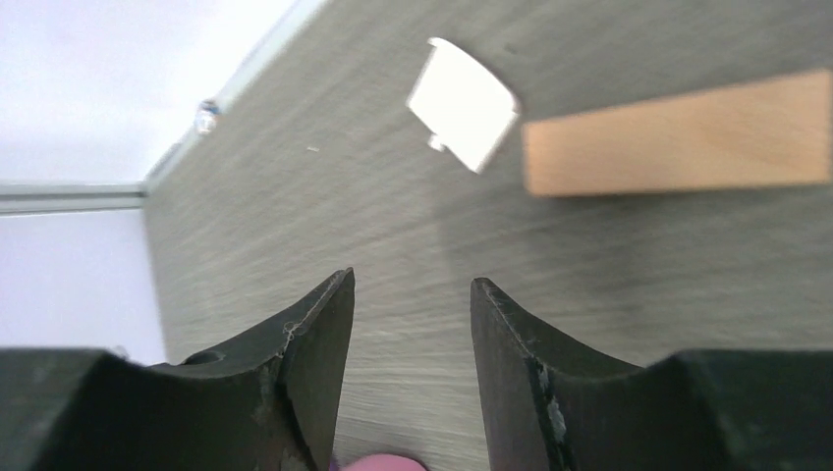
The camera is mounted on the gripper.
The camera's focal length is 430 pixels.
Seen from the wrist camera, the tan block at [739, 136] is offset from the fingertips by 8.2 centimeters to the right.
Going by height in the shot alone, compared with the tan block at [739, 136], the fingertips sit lower.
